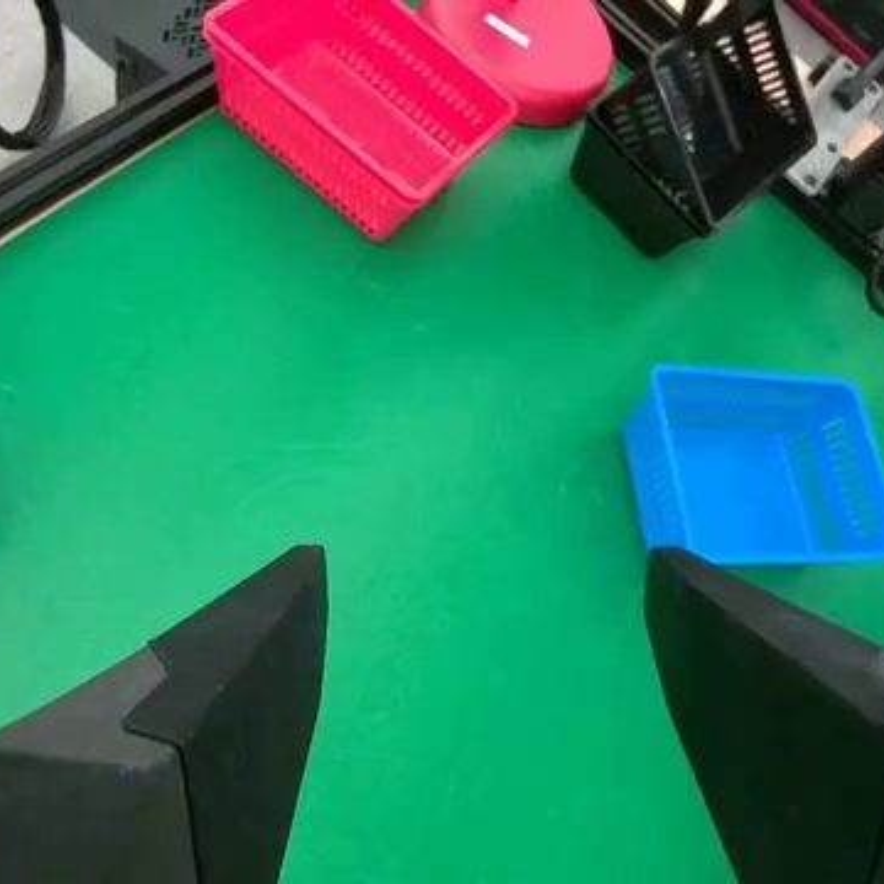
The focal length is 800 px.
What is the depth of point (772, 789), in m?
0.076
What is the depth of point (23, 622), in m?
0.342
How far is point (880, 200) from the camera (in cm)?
58.7
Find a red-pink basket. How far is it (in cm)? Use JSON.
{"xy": [352, 94], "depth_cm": 50.6}
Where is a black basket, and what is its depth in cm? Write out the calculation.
Position in the image: (701, 126)
Edges: (603, 209), (790, 54)
Size in the image = √((790 − 603)² + (209 − 54)²) = 243 px
Actual size ≈ 15.1 cm
Depth = focal length × actual size / size in the image = 800 × 15.1 / 243 = 49.7 cm
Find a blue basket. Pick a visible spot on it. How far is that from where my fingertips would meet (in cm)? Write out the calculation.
Where the fingertips would meet: at (490, 588), depth ≈ 11.0 cm
Blue basket: at (762, 489), depth ≈ 50.1 cm
Ahead = object depth − fingertip depth = 50.1 − 11.0 = 39.1 cm
Right of the fingertips ≈ 20.8 cm
Down from the fingertips ≈ 0.6 cm
Distance = √(ahead² + right² + down²) = √(39.1² + 20.8² + 0.6²) = 44.3 cm
